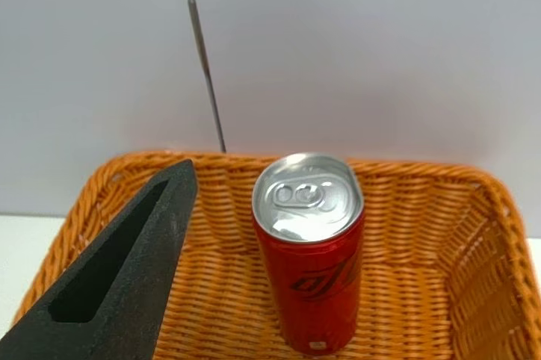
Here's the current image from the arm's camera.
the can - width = 0.05 m
